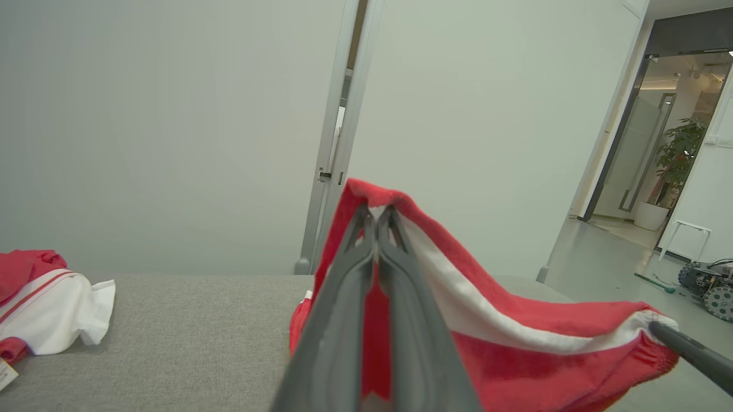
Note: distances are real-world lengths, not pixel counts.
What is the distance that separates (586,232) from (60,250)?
406.7cm

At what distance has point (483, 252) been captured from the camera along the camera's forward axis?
0.999 meters

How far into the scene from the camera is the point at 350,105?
2.272 feet

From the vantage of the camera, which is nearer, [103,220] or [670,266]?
[103,220]

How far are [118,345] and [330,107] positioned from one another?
58.2 cm

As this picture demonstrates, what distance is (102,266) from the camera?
1.989 ft

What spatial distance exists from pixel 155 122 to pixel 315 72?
0.357 metres

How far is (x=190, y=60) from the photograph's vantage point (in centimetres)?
56.3

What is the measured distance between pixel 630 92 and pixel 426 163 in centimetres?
420.9

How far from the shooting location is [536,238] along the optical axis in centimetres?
108.4

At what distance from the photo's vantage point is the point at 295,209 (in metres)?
0.731

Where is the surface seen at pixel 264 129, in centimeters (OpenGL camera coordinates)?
(-23.6, 15.7, -65.0)

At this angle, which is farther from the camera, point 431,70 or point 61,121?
point 431,70

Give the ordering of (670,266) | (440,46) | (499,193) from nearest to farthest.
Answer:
1. (440,46)
2. (499,193)
3. (670,266)

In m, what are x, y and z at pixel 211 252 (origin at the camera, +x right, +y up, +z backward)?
(-0.386, -0.140, -0.689)

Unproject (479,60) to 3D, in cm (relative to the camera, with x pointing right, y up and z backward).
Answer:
(31.6, 38.1, -77.4)

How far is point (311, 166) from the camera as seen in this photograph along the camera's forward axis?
28.06 inches

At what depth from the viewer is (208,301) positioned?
360mm

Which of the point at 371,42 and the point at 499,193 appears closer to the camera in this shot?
the point at 371,42

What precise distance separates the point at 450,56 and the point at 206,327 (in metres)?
0.792

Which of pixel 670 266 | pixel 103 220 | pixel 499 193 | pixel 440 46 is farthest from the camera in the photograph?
pixel 670 266

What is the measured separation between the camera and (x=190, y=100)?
583 mm

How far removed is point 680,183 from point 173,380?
5045mm
